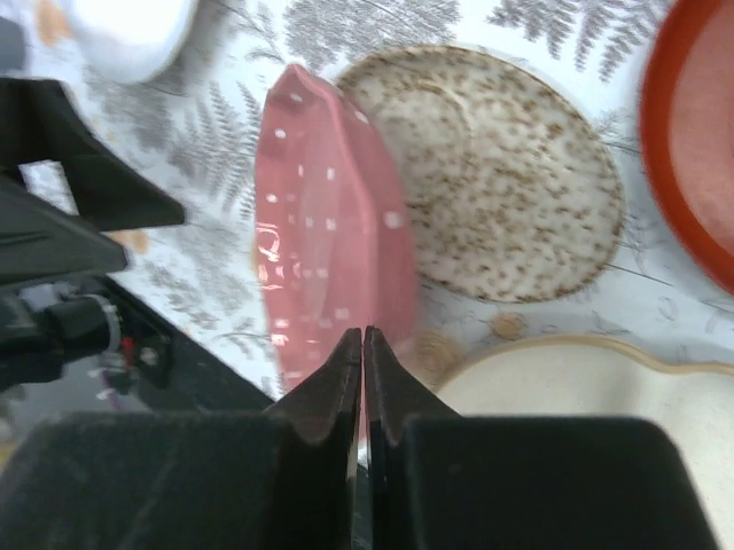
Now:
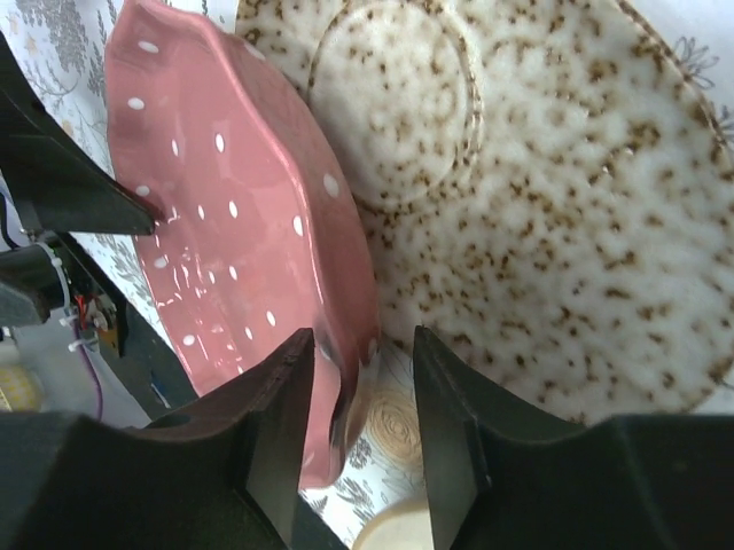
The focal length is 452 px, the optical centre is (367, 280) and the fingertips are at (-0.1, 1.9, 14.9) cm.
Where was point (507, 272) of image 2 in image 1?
[502, 218]
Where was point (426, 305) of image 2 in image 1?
[456, 255]
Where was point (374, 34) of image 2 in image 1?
[405, 109]
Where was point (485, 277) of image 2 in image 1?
[491, 225]
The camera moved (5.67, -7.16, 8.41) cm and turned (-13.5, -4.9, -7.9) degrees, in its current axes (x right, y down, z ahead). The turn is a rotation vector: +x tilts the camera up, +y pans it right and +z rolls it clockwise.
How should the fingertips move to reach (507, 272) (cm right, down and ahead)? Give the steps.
Match in image 1: (502, 218)
Lens distortion: small
Without the rotation = (502, 218) rotated by (13.5, 4.9, 7.9) degrees = (571, 124)
Shift in y = 124 - 272 = -148 px
Pixels from centre = 124 - 280 = -156 px
Depth = (focal length · move down - pixels from centre · move ahead) / shift = (452 · (-7.16) - (-156) · 8.41) / (-148) = (-3236.32 - (-1311.96)) / (-148) = -1924.36 / (-148) = 13.0 cm
Right of the camera = (x - centre x) · depth / focal length = (507 - 367) · 13.0 / 452 = 4.0 cm
Down from the camera = (y - centre y) · depth / focal length = (272 - 280) · 13.0 / 452 = -0.2 cm
From the fingertips = (right, down, depth) - fingertips = (4.0, -0.2, 13.0) - (-0.1, 1.9, 14.9) = (4.1, -2.1, -1.9) cm
If I closed now, would that point be between the fingertips? no
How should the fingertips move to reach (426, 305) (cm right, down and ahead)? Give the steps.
Match in image 1: (456, 255)
Lens distortion: small
Without the rotation = (456, 255) rotated by (13.5, 4.9, 7.9) degrees = (512, 160)
Shift in y = 160 - 305 = -145 px
Pixels from centre = 160 - 280 = -120 px
Depth = (focal length · move down - pixels from centre · move ahead) / shift = (452 · (-7.16) - (-120) · 8.41) / (-145) = (-3236.32 - (-1009.2)) / (-145) = -2227.12 / (-145) = 15.4 cm
Right of the camera = (x - centre x) · depth / focal length = (426 - 367) · 15.4 / 452 = 2.0 cm
Down from the camera = (y - centre y) · depth / focal length = (305 - 280) · 15.4 / 452 = 0.9 cm
From the fingertips = (right, down, depth) - fingertips = (2.0, 0.9, 15.4) - (-0.1, 1.9, 14.9) = (2.1, -1.0, 0.5) cm
If I closed now, would that point be between the fingertips? maybe
